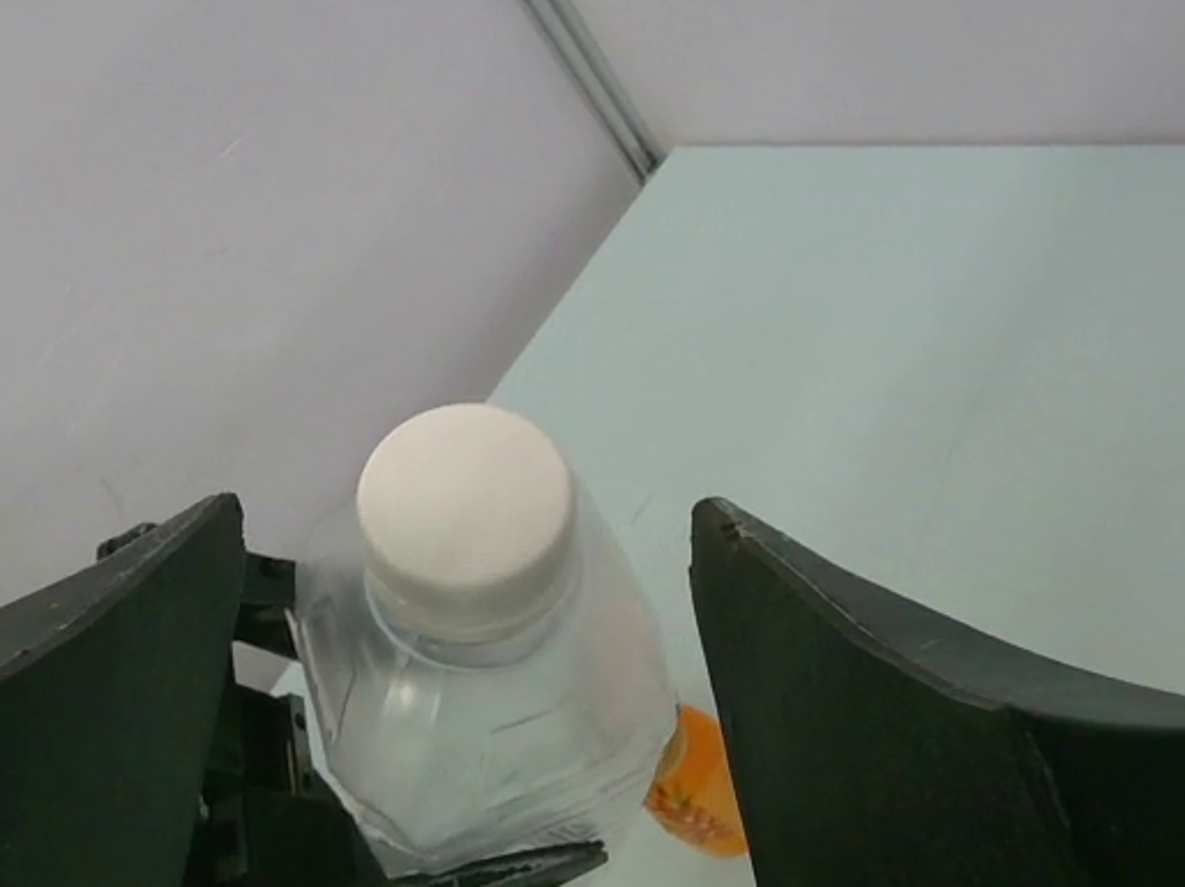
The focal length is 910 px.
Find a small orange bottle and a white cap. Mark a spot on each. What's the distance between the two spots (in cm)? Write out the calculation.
Small orange bottle: pixel (695, 802), depth: about 45.9 cm
White cap: pixel (469, 484), depth: about 16.5 cm
Gap across the image: about 21.9 cm
Depth gap = 45.9 - 16.5 = 29.4 cm
Distance = sqrt(gap across the image^2 + depth gap^2) = sqrt(21.9^2 + 29.4^2) = 36.7 cm
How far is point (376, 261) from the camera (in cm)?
86.5
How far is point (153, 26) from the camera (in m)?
0.705
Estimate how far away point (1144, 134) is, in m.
0.615
